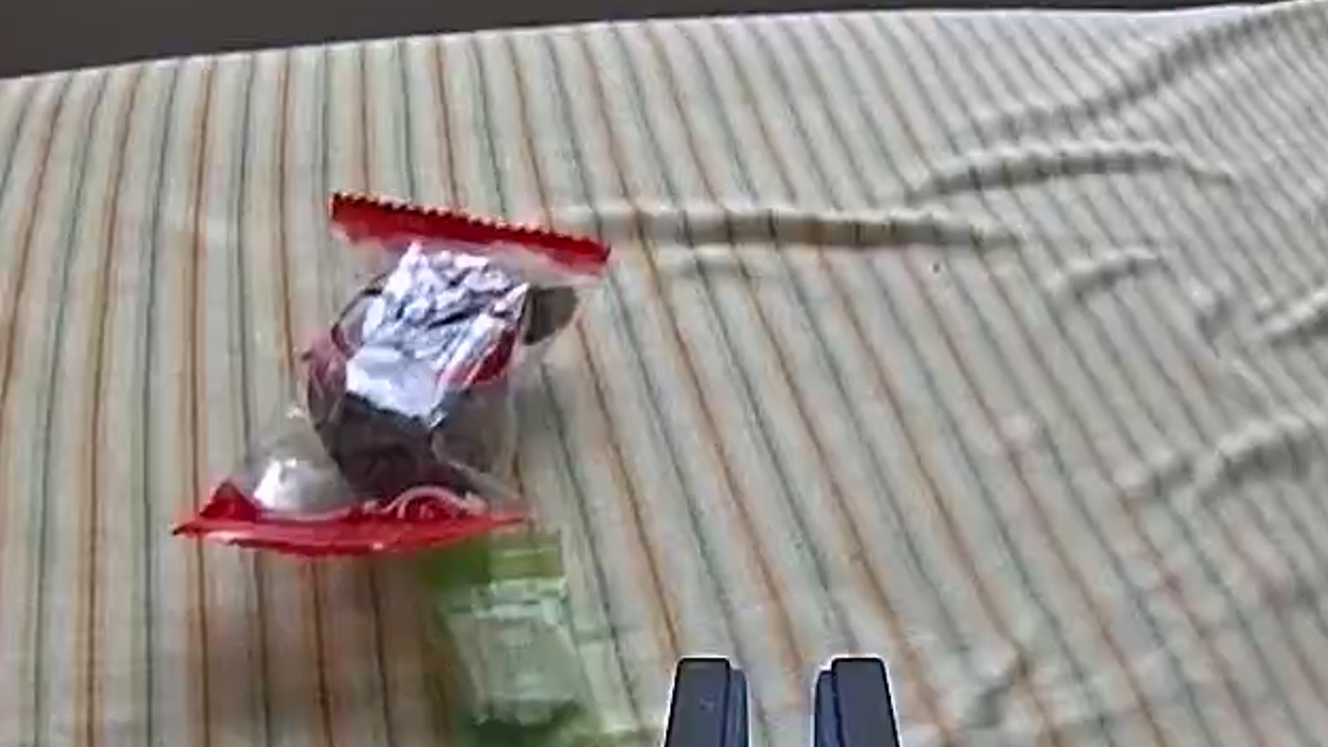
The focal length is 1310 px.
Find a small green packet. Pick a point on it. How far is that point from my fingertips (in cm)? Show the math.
Where the fingertips would meet: pixel (777, 703), depth ≈ 13.1 cm
Small green packet: pixel (525, 726), depth ≈ 18.2 cm
Ahead = object depth - fingertip depth = 18.2 - 13.1 = 5.1 cm
Right of the fingertips ≈ -3.7 cm
Down from the fingertips ≈ 1.8 cm
Distance = √(ahead² + right² + down²) = √(5.1² + (-3.7)² + 1.8²) = 6.6 cm
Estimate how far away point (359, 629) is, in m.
0.19
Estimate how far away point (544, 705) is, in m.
0.18
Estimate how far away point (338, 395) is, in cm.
19.3
